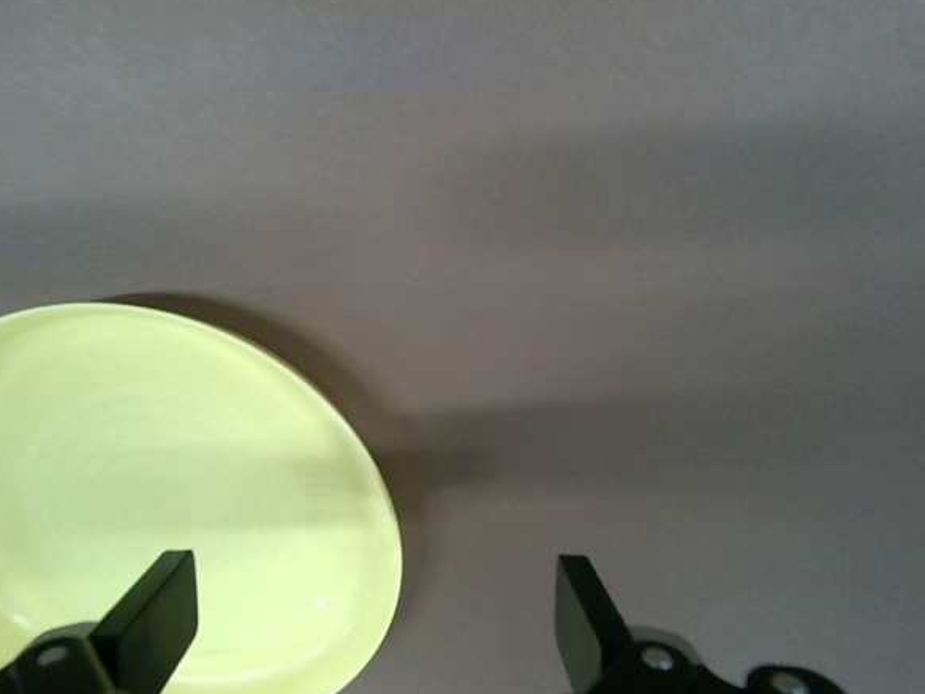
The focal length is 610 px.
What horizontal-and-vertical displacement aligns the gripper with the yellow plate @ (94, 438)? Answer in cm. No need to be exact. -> 11 centimetres to the left, 2 centimetres up
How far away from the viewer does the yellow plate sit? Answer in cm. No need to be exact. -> around 22 centimetres
